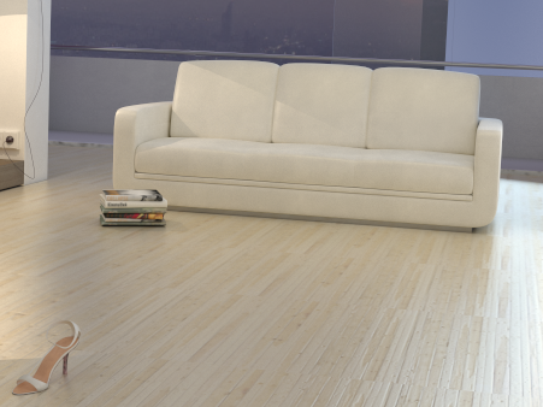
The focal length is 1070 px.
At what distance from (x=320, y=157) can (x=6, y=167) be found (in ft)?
6.73

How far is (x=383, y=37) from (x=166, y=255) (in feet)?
14.9

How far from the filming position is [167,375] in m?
3.08

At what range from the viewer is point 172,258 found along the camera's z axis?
4740mm

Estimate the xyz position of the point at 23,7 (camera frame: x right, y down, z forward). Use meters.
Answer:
(-1.56, -1.23, 6.69)

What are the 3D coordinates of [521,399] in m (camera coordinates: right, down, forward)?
(0.70, 0.54, 2.99)

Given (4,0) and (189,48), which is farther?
(189,48)

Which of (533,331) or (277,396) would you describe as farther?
(533,331)

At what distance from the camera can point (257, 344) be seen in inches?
135

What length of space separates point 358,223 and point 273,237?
27.2 inches

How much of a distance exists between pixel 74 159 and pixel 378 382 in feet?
18.9

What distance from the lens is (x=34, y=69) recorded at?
22.5ft

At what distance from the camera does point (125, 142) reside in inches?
239

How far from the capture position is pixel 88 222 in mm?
5587

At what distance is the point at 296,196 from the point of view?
5877 mm

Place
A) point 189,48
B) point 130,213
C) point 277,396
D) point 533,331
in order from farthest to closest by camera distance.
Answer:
1. point 189,48
2. point 130,213
3. point 533,331
4. point 277,396

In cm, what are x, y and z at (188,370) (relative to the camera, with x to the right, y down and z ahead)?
(-24, 48, 314)

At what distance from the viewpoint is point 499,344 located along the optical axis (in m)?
3.53

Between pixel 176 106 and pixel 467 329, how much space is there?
3284 millimetres

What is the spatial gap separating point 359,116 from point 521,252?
1.52m

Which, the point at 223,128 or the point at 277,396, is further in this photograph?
the point at 223,128

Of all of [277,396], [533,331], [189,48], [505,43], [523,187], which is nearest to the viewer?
[277,396]

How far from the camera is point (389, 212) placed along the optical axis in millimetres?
5774
